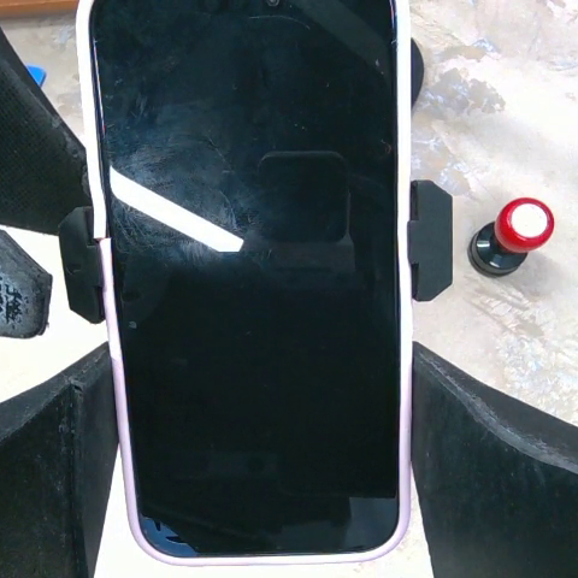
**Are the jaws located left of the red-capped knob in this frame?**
yes

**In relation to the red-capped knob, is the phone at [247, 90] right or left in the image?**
left

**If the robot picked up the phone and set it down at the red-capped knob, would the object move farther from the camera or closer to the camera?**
farther

